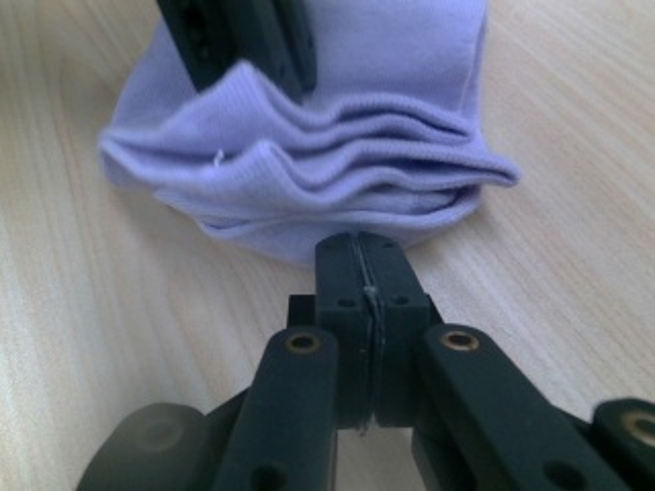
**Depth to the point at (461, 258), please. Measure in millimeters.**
115 mm

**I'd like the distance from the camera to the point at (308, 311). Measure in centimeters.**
8.2 cm

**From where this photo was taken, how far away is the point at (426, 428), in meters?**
0.070 m

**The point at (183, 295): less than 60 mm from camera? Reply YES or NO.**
NO

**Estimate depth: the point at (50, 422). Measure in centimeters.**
10.4 cm

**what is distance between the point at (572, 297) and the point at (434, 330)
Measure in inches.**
2.3 in

